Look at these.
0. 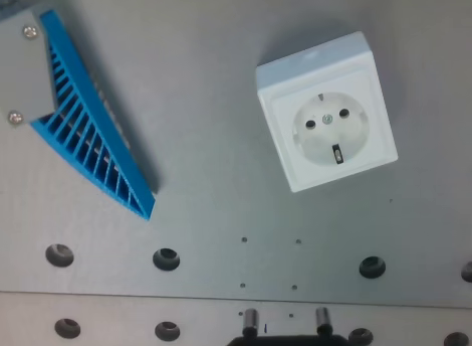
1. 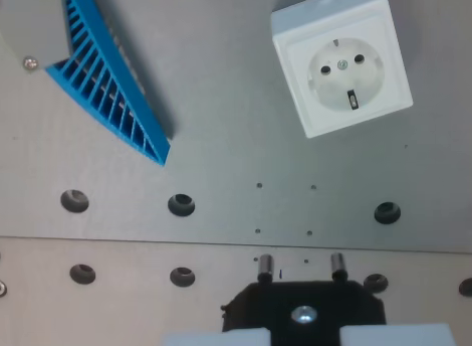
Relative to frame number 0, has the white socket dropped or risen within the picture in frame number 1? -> Risen.
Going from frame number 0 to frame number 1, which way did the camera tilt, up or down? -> Down.
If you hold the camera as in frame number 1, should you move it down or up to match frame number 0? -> Up.
